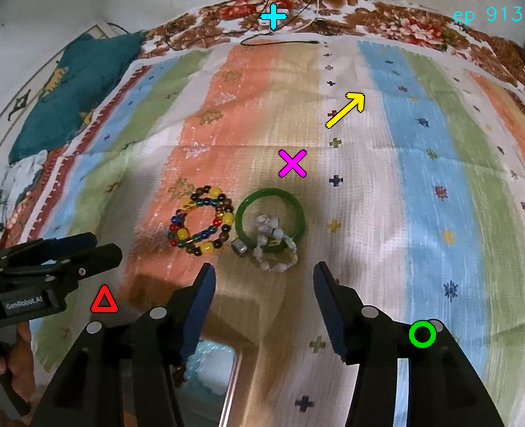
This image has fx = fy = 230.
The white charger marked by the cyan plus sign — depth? About 554mm
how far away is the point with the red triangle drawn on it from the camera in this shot About 160mm
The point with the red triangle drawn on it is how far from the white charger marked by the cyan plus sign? About 843mm
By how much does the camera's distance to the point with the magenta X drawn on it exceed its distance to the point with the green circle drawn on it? About 216mm
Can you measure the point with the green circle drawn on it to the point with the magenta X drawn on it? About 241mm
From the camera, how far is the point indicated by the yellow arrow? About 310mm
